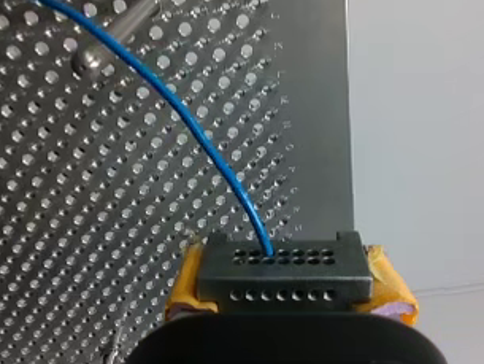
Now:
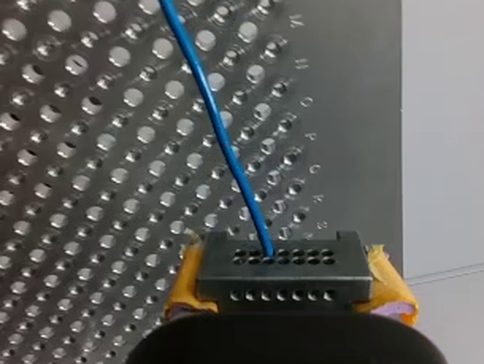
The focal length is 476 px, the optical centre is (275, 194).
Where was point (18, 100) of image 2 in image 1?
[112, 137]
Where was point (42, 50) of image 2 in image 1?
[131, 109]
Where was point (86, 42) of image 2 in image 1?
[158, 106]
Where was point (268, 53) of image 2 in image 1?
[267, 118]
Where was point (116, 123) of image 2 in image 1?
[170, 154]
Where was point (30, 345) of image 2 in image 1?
[94, 299]
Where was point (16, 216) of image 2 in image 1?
[100, 209]
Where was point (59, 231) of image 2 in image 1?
[125, 220]
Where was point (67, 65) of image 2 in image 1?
[145, 119]
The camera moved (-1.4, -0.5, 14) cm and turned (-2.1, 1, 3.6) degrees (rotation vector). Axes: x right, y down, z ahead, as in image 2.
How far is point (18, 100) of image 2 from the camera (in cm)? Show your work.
Match in image 1: (112, 137)
Lens distortion: small
With the camera's turn undone = (112, 137) rotated by (2.1, -1, -3.6) degrees = (98, 130)
Disparity in x = 98 − 18 = 80 px
Pixels from centre = 98 − 275 = -177 px
Depth = (focal length × move right − pixels from centre × move ahead) ÷ disparity = (476 × (-1.4) − (-177) × 14) ÷ 80 = (-666.4 − (-2478)) ÷ 80 = 1811.6 ÷ 80 = 22.6 cm
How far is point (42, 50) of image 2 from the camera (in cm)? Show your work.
Match in image 1: (131, 109)
Lens distortion: small
With the camera's turn undone = (131, 109) rotated by (2.1, -1, -3.6) degrees = (115, 100)
Disparity in x = 115 − 42 = 73 px
Pixels from centre = 115 − 275 = -160 px
Depth = (focal length × move right − pixels from centre × move ahead) ÷ disparity = (476 × (-1.4) − (-160) × 14) ÷ 73 = (-666.4 − (-2240)) ÷ 73 = 1573.6 ÷ 73 = 21.6 cm
